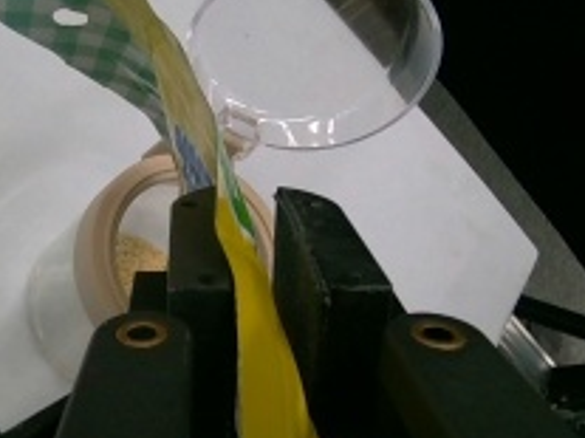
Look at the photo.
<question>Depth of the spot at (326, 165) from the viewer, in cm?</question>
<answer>39.7</answer>
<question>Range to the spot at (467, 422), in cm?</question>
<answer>6.4</answer>
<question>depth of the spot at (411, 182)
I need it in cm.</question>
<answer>43.9</answer>
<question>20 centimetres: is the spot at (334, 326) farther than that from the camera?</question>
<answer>no</answer>
